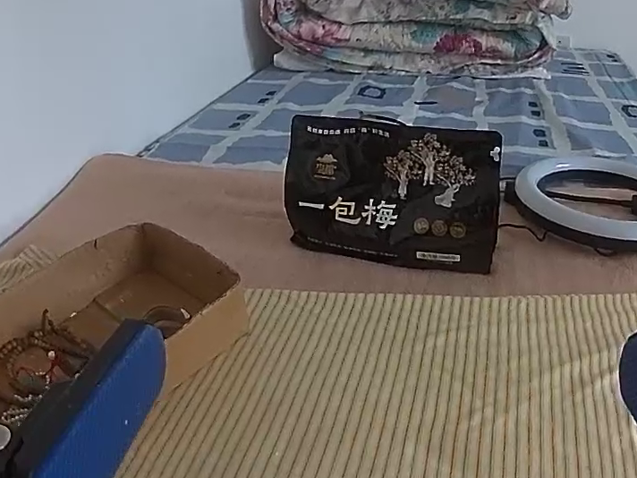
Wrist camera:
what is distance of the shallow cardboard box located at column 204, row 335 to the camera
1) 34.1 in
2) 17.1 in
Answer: 2
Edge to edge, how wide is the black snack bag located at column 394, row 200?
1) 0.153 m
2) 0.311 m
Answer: 1
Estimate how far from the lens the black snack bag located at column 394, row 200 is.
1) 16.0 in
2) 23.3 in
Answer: 2
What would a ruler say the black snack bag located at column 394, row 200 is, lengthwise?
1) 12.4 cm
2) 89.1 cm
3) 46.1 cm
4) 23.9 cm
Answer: 4
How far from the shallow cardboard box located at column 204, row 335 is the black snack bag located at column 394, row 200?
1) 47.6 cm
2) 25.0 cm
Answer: 2
